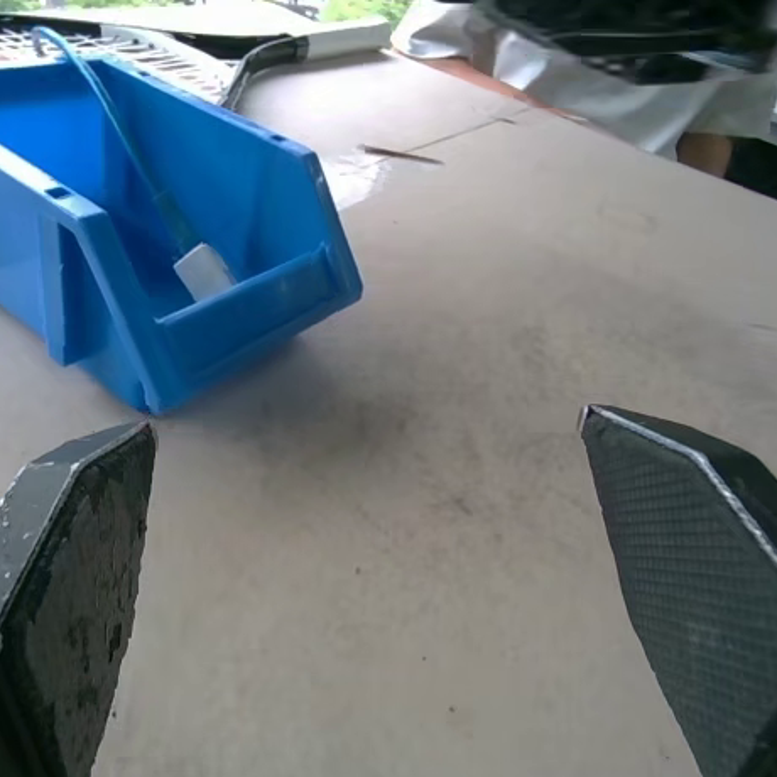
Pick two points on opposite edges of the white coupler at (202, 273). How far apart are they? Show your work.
Actual span ≈ 1.8 cm
Edges: (184, 285), (222, 262)
Apparent span = √((222 - 184)² + (285 - 262)²) = 44 px
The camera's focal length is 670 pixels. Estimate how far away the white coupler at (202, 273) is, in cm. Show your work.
Distance from the camera = focal length × actual span / apparent span = 670 × 1.8 / 44 = 27.4 cm
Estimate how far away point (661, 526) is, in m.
0.080
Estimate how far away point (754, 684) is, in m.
0.064
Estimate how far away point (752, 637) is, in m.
0.064
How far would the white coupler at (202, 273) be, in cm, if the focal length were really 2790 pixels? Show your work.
Distance from the camera = focal length × actual span / apparent span = 2790 × 1.8 / 44 = 114.1 cm
